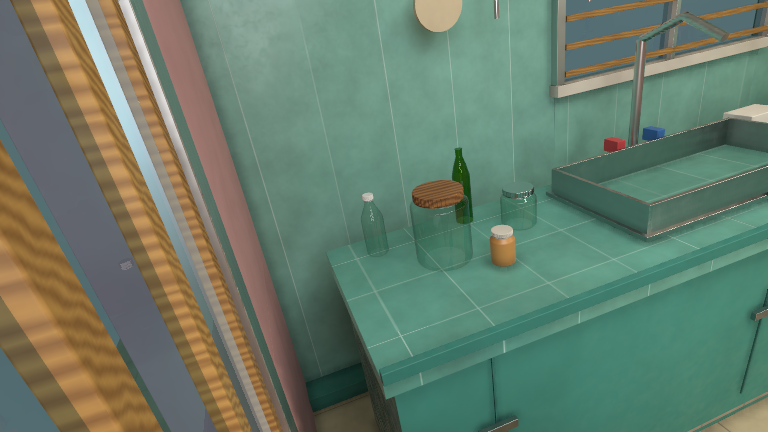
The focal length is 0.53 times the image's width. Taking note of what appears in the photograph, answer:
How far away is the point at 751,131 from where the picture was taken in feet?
5.60

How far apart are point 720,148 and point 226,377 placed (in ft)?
7.12

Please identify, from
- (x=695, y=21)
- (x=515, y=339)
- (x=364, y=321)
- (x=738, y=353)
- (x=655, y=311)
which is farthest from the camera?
(x=738, y=353)

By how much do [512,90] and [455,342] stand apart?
4.182 feet

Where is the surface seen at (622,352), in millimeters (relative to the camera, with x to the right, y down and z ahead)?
(718, 411, 1251)

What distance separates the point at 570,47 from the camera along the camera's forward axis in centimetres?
178.2

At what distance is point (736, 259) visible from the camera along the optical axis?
1.18 meters

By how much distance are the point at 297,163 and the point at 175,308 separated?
1364mm

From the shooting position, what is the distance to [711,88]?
218.2 cm

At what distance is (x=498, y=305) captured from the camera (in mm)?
1095

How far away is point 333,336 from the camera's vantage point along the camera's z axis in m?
1.99

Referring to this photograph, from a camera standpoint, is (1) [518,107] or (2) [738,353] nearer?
(2) [738,353]

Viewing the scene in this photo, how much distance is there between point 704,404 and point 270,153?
1861 mm

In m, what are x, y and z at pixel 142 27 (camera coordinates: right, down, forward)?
(-0.232, -0.181, 0.399)

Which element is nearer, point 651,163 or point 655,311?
point 655,311

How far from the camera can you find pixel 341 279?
4.379 feet

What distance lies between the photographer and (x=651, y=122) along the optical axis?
213.5 cm

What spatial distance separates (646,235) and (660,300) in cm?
19.3

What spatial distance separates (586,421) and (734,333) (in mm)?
611

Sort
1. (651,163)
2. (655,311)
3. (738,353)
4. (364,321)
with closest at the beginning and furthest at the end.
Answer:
(364,321) < (655,311) < (738,353) < (651,163)

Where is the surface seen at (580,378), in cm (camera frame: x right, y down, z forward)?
(58.2, 48.1, 123.2)

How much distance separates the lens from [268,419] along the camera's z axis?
22.33 inches

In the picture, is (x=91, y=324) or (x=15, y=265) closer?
(x=15, y=265)
